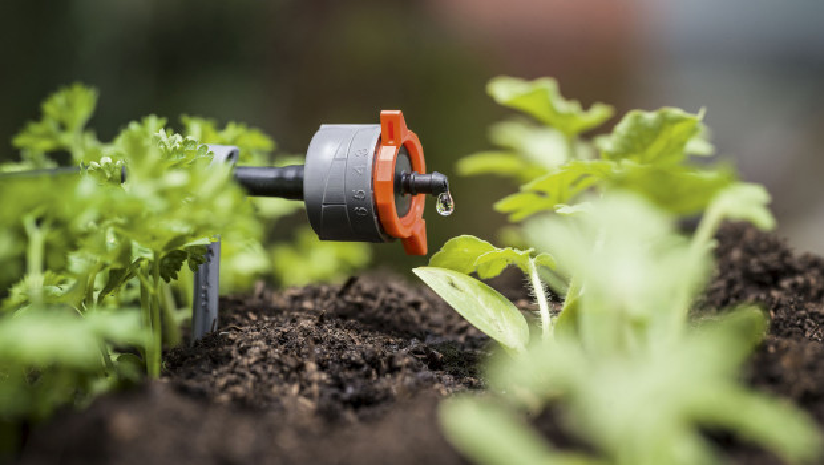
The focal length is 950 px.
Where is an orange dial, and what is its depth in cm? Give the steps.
Position in the image: (387, 184)
Opposite edges: (390, 110), (408, 254)
Size in pixels = √((408 − 390)² + (254 − 110)²) = 145 px
Physical size ≈ 3.3 cm
Distance = focal length × physical size / size in pixels = 950 × 3.3 / 145 = 21.6 cm
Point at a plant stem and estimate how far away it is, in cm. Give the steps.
Position in the image: (156, 319)
Opposite edges: (156, 253), (156, 377)
Size in pixels = 377 − 253 = 124 px
Physical size ≈ 2.6 cm
Distance = focal length × physical size / size in pixels = 950 × 2.6 / 124 = 19.9 cm
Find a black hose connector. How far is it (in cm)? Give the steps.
Position in the image: (271, 181)
Opposite edges: (234, 176), (302, 184)
Size in pixels = √((302 − 234)² + (184 − 176)²) = 68 px
Physical size ≈ 1.6 cm
Distance = focal length × physical size / size in pixels = 950 × 1.6 / 68 = 22.4 cm
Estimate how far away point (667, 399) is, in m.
0.15
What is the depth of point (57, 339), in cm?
15.7
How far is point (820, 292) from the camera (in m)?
0.25
